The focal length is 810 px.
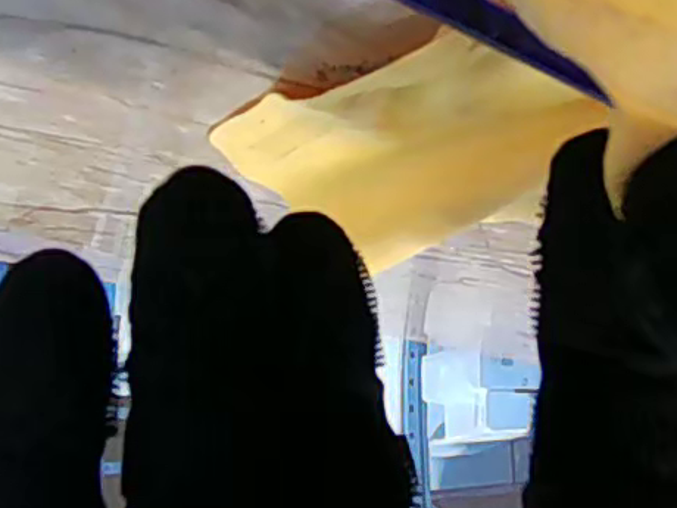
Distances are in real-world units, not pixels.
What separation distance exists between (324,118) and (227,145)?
3.2cm

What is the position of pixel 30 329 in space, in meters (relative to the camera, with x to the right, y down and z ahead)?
(-0.043, 0.010, 0.114)

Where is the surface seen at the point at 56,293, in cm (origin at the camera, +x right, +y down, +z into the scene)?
(-4.0, 0.6, 11.7)

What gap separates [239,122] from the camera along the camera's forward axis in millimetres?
183

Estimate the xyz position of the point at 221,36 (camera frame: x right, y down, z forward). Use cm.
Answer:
(-2.1, -4.0, 14.7)

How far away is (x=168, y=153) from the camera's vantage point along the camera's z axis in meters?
0.214

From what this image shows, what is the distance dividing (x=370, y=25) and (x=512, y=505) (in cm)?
58.5

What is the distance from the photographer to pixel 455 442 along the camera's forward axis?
0.628 metres

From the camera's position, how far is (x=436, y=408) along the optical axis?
0.622 m

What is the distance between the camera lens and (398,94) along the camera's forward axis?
152mm

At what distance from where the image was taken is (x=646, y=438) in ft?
0.365

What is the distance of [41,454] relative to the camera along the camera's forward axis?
0.107 meters

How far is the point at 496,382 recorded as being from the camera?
0.682m

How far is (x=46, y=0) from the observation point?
14.0 cm
